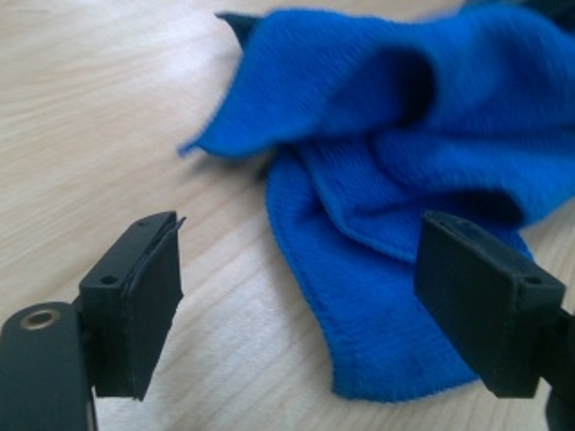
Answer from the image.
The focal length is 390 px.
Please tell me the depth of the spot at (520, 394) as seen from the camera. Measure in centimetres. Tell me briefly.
About 7.3 centimeters from the camera.
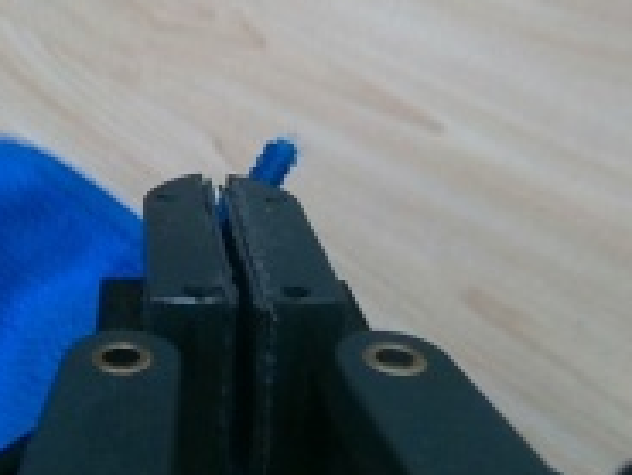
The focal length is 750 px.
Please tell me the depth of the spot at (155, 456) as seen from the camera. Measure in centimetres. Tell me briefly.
About 5.7 centimeters from the camera.
